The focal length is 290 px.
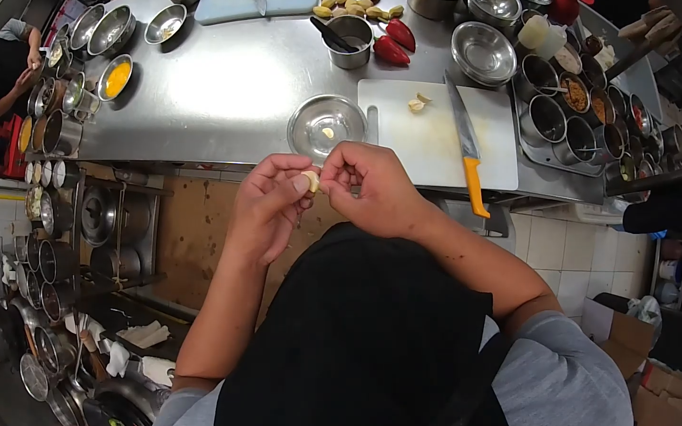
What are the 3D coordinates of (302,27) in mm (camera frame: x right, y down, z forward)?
(-97, -508, 681)

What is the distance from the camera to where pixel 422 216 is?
1.051 feet

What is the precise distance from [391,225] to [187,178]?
165.3 centimetres

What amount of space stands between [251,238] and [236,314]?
11.4cm

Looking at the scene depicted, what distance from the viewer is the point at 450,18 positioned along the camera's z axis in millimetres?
664

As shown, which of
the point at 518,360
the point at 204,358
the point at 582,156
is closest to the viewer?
the point at 518,360

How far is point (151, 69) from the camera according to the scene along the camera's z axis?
71.6cm

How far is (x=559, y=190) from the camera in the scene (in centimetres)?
63.8

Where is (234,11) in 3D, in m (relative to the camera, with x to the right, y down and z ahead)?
(-0.300, -0.594, 0.667)

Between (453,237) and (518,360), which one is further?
(453,237)

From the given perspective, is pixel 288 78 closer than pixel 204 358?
No

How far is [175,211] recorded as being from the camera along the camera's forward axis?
1.560m

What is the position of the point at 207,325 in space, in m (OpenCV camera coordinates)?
(-0.173, 0.151, 0.337)

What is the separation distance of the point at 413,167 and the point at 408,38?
342 millimetres

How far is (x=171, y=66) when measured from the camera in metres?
0.710

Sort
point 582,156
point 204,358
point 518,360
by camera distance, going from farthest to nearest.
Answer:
point 582,156
point 204,358
point 518,360

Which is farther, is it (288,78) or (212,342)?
(288,78)

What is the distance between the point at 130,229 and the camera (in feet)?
4.442

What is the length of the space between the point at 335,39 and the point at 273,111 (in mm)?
237

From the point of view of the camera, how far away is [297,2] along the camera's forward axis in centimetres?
65.4

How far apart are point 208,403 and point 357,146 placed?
0.299 metres

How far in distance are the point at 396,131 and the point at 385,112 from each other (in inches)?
2.09

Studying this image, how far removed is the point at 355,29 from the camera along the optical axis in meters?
0.577
